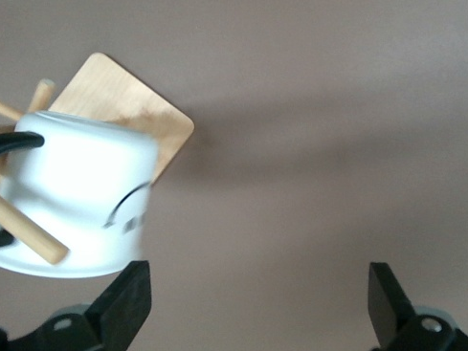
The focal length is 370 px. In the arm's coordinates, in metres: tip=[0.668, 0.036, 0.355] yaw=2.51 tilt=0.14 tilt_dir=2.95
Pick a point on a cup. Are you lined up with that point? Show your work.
Cup: pixel (75, 196)
Spot straight below the gripper: (244, 179)
Offset right in the image ≈ -0.106 m
Offset up in the image ≈ 0.030 m (measured parallel to the ground, though from here the point appears below the landing spot)
Image right, in the arm's axes = (cos(yaw), sin(yaw)) = (cos(2.51), sin(2.51)) = (-0.807, 0.590)
Image up, in the arm's axes = (-sin(yaw), cos(yaw)) = (-0.590, -0.807)
Move = offset right × image right + offset up × image up = -0.106 × (-0.807, 0.590) + 0.030 × (-0.590, -0.807) = (0.068, -0.087) m
New position = tip + move = (0.668, 0.036) + (0.068, -0.087) = (0.736, -0.051) m
Distance to move = √(0.068² + (-0.087)²) = 0.110 m
Lined up (within 0.02 m)? 0.110 ≥ 0.02, so no
